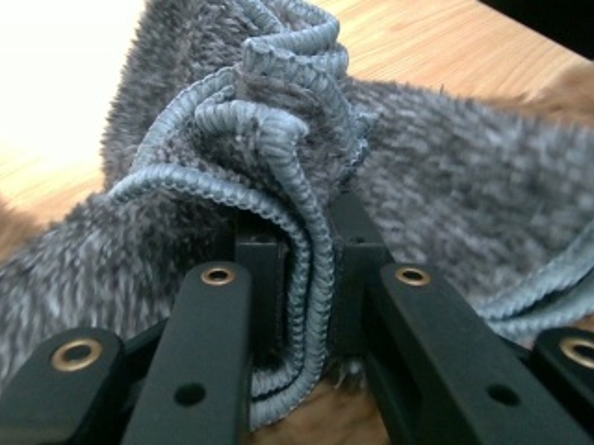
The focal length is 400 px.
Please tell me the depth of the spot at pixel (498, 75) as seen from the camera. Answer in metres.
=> 0.352 m
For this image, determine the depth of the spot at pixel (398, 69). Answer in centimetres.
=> 33.8 cm
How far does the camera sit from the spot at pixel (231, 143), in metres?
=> 0.088 m
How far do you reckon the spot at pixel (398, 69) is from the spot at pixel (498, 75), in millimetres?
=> 88 mm
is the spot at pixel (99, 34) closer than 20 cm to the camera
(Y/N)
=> N
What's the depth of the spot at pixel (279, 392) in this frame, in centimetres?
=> 9.8 cm
